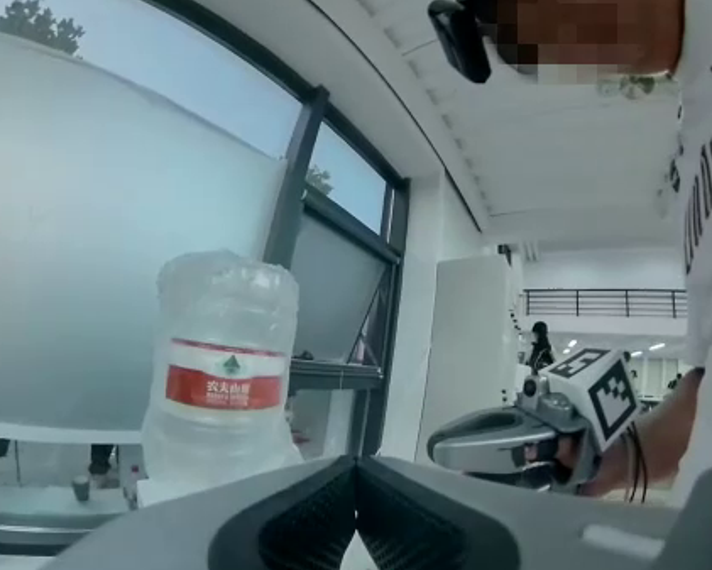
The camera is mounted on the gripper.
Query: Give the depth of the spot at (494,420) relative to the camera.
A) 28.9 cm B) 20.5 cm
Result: B
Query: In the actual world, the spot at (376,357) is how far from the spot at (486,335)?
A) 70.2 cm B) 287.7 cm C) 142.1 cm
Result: A
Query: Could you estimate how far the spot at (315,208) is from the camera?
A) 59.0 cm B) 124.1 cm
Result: B
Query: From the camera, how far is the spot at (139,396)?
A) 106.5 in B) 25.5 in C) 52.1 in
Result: B
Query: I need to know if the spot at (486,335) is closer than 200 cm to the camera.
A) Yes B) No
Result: A
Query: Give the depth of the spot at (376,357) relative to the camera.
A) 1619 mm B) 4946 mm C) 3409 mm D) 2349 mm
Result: A
